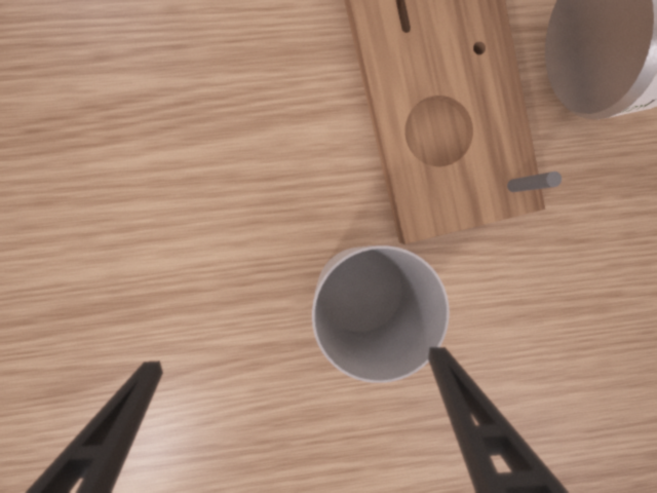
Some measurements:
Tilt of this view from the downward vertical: 6 degrees
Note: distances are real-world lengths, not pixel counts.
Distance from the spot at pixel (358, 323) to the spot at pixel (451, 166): 11.5 cm
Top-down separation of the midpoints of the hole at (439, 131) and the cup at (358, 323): 11.1 cm
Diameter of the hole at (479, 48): 0.8 cm
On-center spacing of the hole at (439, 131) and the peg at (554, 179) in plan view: 5.9 cm
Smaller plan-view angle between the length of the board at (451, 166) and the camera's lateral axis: 76 degrees
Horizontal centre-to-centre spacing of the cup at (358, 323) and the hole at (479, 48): 16.7 cm
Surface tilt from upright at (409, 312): 5 degrees
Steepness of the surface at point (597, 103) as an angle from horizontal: 90 degrees
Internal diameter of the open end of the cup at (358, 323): 6.5 cm
